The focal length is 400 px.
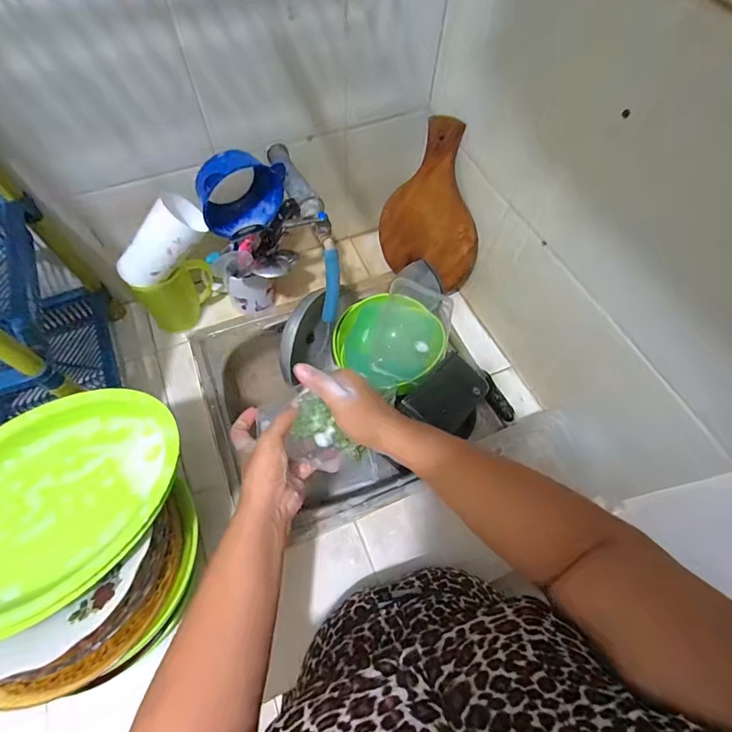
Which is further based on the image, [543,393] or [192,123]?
[543,393]

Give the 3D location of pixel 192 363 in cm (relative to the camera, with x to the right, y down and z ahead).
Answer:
(-28.7, -0.4, 66.7)

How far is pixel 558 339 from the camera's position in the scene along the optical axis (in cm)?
55.1

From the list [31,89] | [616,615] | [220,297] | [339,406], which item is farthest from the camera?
[220,297]

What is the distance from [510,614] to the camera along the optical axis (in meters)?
0.307

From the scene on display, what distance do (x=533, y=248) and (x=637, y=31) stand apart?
234 millimetres

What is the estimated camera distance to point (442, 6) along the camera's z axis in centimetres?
52.2

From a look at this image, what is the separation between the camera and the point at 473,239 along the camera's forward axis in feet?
2.102

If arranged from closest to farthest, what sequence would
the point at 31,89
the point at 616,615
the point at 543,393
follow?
the point at 616,615 → the point at 31,89 → the point at 543,393

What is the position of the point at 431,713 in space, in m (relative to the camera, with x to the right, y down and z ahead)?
(0.039, 0.211, 0.244)

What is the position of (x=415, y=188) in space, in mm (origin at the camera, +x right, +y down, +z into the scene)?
(80, -284, 644)

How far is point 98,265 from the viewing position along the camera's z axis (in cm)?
61.8

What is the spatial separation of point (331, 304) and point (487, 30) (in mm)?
372

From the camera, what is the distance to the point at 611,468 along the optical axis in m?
0.546

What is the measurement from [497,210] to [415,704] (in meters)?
0.561

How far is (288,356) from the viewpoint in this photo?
2.023 ft

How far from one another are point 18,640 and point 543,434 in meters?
0.640

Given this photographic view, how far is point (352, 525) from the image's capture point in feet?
1.837

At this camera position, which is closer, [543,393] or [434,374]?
[434,374]

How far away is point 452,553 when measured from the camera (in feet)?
1.793

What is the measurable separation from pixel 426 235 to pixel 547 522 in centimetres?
49.4

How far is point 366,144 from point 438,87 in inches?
5.17
